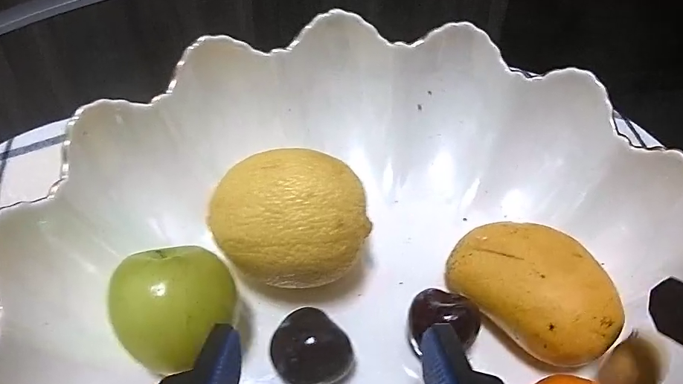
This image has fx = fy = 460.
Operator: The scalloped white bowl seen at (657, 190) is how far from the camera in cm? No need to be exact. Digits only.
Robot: 16
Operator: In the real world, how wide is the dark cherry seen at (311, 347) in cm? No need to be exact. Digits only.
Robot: 3
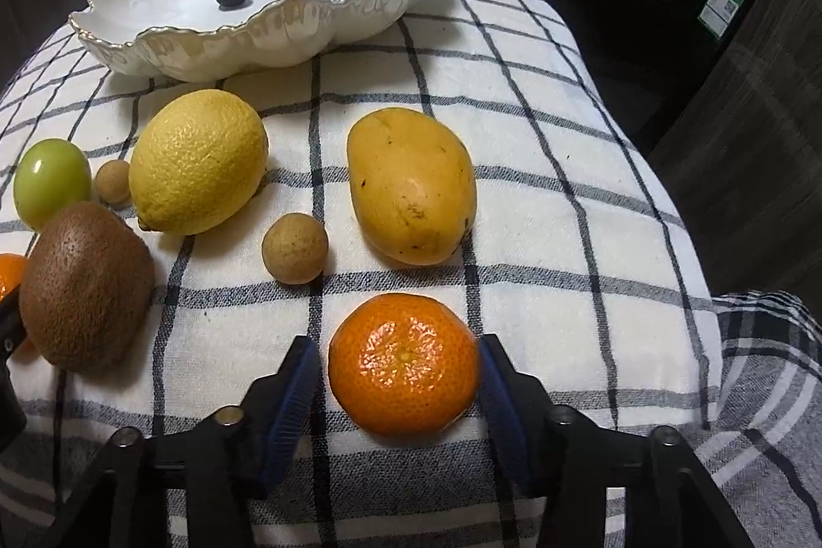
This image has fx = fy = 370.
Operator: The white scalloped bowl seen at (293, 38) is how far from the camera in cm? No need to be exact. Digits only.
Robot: 15
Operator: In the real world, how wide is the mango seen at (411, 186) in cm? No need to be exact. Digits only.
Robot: 5
